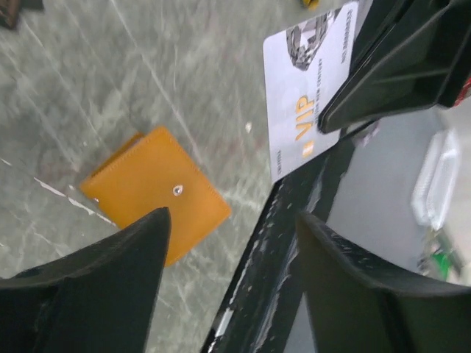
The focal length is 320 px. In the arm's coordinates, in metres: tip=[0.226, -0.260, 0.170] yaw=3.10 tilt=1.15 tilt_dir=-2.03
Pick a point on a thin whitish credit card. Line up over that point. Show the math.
Thin whitish credit card: at (307, 51)
Where the gripper would land: (120, 212)
Error right in the picture ≈ 0.013 m
Error up in the picture ≈ 0.072 m
Picture right, in the arm's axes = (cos(yaw), sin(yaw)) = (cos(3.10), sin(3.10)) = (-0.999, 0.042)
Picture up, in the arm's axes = (-sin(yaw), cos(yaw)) = (-0.042, -0.999)
Move = error right × picture right + error up × picture up = 0.013 × (-0.999, 0.042) + 0.072 × (-0.042, -0.999) = (-0.016, -0.071) m
Goal = tip + move = (0.226, -0.260) + (-0.016, -0.071) = (0.210, -0.331) m
Distance to move = √((-0.016)² + (-0.071)²) = 0.073 m
Lined up before the move (within 0.02 m)? 0.073 ≥ 0.02, so no
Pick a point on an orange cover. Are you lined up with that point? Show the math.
Orange cover: at (134, 185)
Where the gripper would land: (120, 212)
Error right in the picture ≈ 0.006 m
Error up in the picture ≈ 0.021 m
Picture right, in the arm's axes = (cos(yaw), sin(yaw)) = (cos(3.10), sin(3.10)) = (-0.999, 0.042)
Picture up, in the arm's axes = (-sin(yaw), cos(yaw)) = (-0.042, -0.999)
Move = error right × picture right + error up × picture up = 0.006 × (-0.999, 0.042) + 0.021 × (-0.042, -0.999) = (-0.007, -0.021) m
Goal = tip + move = (0.226, -0.260) + (-0.007, -0.021) = (0.219, -0.281) m
Distance to move = √((-0.007)² + (-0.021)²) = 0.022 m
Lined up (within 0.02 m)? 0.022 ≥ 0.02, so no
